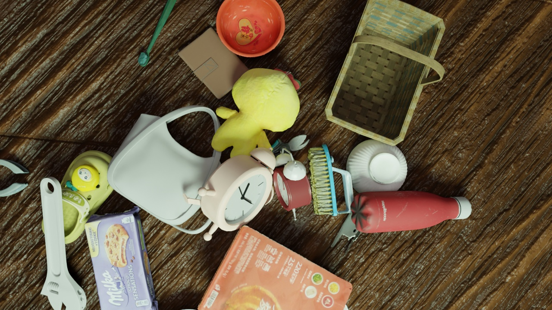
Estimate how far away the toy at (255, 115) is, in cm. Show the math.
Edges: (249, 69), (248, 155)
True size parallel to the image plane ~ 15.9 cm
Size in pixels = sqrt((249 - 248)**2 + (155 - 69)**2) = 86 px
Focal length ~ 400 px
Distance from the camera = focal length * true size / size in pixels = 400 * 15.9 / 86 = 74.0 cm
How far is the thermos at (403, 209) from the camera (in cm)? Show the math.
Edges: (351, 213), (471, 207)
True size parallel to the image plane ~ 22.4 cm
Size in pixels = sqrt((471 - 351)**2 + (213 - 207)**2) = 120 px
Distance from the camera = focal length * true size / size in pixels = 400 * 22.4 / 120 = 74.7 cm
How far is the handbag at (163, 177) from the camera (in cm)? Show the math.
Edges: (190, 105), (190, 234)
True size parallel to the image plane ~ 24.2 cm
Size in pixels = 234 - 105 = 129 px
Distance from the camera = focal length * true size / size in pixels = 400 * 24.2 / 129 = 75.0 cm
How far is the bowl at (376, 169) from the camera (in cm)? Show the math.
Edges: (346, 166), (407, 166)
True size parallel to the image plane ~ 11.7 cm
Size in pixels = 407 - 346 = 61 px
Distance from the camera = focal length * true size / size in pixels = 400 * 11.7 / 61 = 76.7 cm
